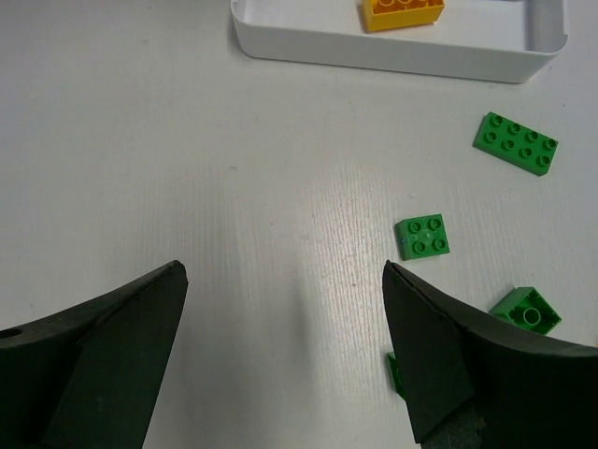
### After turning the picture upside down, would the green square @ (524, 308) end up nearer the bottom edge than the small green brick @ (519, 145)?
No.

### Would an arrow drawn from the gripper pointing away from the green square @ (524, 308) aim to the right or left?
Left.

